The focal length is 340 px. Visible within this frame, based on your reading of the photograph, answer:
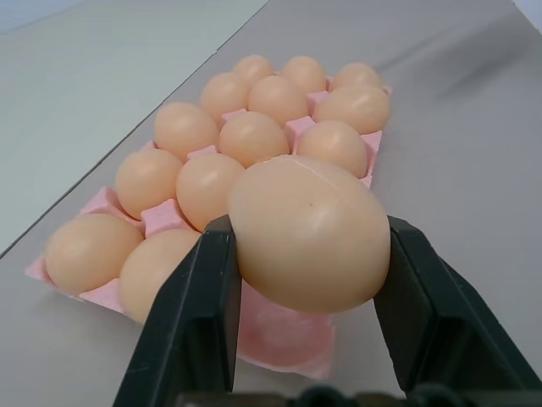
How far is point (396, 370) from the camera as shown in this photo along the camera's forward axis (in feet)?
0.248

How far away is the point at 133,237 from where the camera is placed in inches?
5.87

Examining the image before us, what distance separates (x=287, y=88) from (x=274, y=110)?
2.0 cm

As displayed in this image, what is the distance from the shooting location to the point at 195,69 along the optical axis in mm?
365

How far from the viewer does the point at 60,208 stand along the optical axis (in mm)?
218

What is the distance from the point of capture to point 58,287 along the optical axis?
13.8cm

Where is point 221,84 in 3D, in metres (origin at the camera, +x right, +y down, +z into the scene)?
(-0.035, -0.083, 0.231)

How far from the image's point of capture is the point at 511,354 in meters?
0.060

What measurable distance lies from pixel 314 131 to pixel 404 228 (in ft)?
0.352

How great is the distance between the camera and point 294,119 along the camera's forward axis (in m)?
0.213

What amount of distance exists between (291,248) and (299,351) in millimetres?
61

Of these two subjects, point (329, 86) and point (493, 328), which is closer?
point (493, 328)

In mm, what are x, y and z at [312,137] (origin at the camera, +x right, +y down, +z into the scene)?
(21, -35, 178)

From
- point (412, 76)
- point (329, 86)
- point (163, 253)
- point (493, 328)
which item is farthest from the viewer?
point (412, 76)

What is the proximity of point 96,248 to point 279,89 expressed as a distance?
143 mm

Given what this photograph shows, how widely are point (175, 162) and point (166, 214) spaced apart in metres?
0.032

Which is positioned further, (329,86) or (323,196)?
(329,86)

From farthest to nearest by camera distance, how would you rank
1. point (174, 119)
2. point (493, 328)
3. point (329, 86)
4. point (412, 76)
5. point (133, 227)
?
point (412, 76)
point (329, 86)
point (174, 119)
point (133, 227)
point (493, 328)

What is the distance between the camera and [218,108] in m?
0.226

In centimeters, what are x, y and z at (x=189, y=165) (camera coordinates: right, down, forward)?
(-3.9, -1.8, 15.9)

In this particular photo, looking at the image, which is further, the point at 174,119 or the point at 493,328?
the point at 174,119

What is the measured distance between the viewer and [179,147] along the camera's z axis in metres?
0.194

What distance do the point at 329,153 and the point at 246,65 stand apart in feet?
0.437
